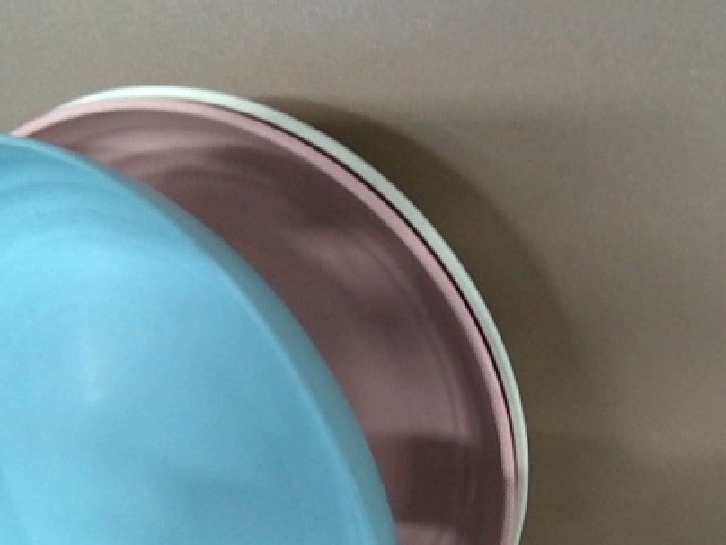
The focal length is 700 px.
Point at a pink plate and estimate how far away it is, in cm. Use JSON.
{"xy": [372, 290], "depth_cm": 19.6}
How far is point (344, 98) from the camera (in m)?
0.193
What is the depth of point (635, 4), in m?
0.164
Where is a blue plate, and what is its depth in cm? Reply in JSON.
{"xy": [124, 477], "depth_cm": 19.2}
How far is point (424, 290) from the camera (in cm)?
18.9
